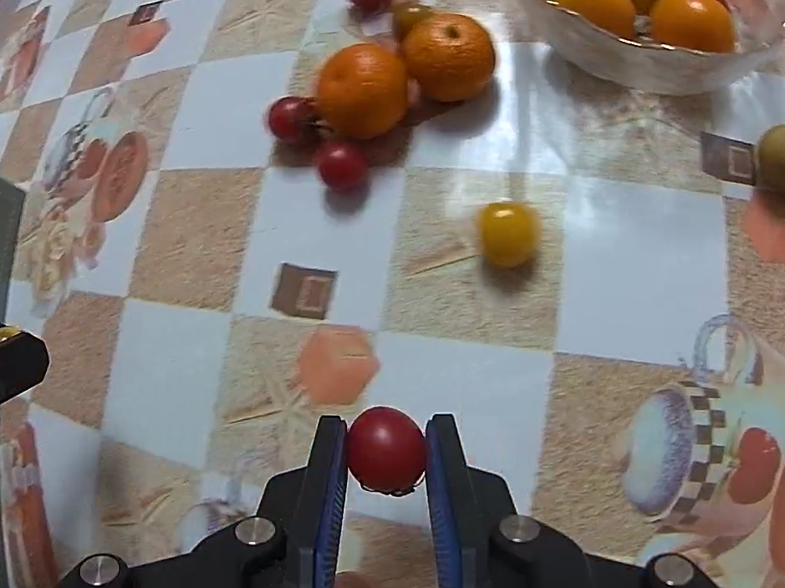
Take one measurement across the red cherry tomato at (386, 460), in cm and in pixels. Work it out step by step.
Real size ~ 2.1 cm
Opposite edges: (383, 495), (391, 407)
Size in pixels = sqrt((391 - 383)**2 + (495 - 407)**2) = 88 px
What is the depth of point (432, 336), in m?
0.180
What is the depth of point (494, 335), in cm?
17.4
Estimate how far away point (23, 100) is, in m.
0.307
